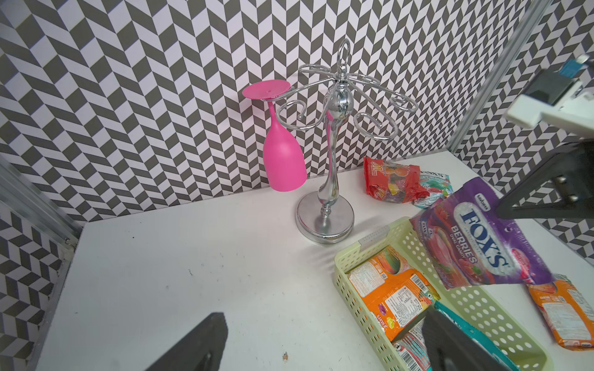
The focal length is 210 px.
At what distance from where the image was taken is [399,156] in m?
0.768

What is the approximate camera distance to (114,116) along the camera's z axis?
1.181 ft

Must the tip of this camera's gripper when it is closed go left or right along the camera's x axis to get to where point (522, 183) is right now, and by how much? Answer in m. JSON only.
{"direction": "right", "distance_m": 0.246}

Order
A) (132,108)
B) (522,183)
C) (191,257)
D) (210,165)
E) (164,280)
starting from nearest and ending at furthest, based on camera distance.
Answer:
(522,183)
(132,108)
(164,280)
(191,257)
(210,165)

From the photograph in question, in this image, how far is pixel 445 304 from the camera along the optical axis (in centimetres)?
41.4

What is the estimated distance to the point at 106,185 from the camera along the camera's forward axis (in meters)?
0.424

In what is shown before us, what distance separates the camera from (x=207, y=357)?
0.271 feet

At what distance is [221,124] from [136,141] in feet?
0.508

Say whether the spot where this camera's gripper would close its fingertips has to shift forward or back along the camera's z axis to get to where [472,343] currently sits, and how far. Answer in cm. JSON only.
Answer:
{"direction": "back", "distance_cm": 2.5}

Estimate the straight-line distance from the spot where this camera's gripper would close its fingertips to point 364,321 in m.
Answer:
0.303

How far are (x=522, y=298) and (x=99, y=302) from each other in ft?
2.746

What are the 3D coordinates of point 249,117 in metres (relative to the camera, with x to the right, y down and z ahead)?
(-0.142, -0.164, 0.448)

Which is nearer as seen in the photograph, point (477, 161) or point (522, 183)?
point (522, 183)

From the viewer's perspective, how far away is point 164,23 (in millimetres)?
309

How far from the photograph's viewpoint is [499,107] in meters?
0.699

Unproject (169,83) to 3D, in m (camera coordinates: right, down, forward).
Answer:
(-0.251, -0.187, 0.358)

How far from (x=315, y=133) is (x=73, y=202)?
0.532 metres

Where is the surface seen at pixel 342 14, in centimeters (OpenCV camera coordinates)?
(5.1, -32.7, 39.2)

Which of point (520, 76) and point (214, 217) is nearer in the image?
point (214, 217)

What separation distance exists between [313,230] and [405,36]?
0.463 metres

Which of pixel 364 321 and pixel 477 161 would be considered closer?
pixel 364 321

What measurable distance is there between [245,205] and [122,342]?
0.312 m

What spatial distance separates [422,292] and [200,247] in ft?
1.542

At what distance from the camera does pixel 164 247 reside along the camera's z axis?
43.9 cm

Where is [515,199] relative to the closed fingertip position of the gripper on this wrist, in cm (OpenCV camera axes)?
(24.0, -5.1, 15.5)

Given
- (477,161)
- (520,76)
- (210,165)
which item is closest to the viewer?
(210,165)

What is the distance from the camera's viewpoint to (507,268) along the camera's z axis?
0.852 feet
